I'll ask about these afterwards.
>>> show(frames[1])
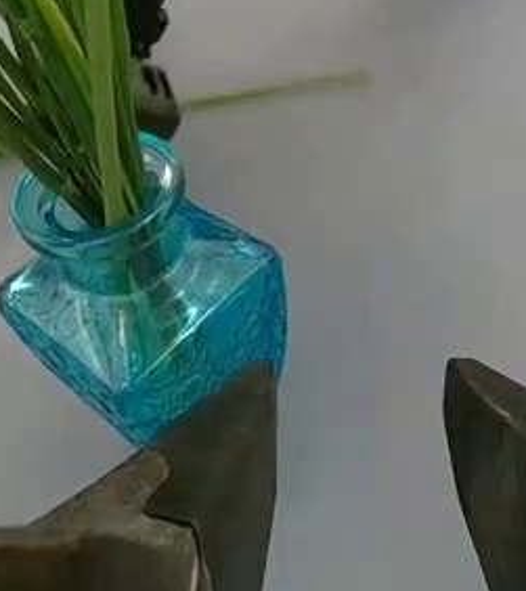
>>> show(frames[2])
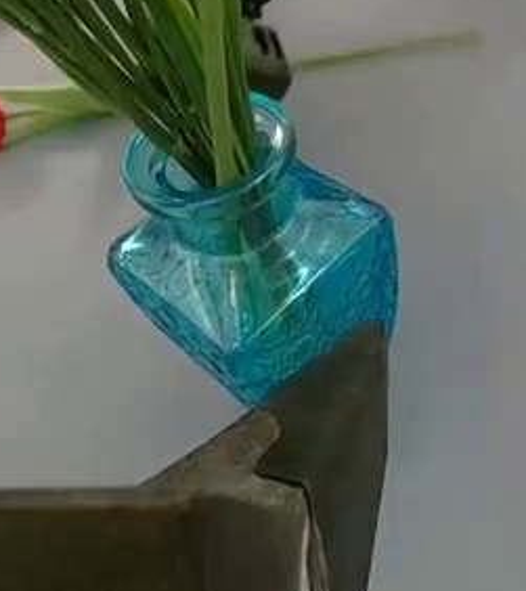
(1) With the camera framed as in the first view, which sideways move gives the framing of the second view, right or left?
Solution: left
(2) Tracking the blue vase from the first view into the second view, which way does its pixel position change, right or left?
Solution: right
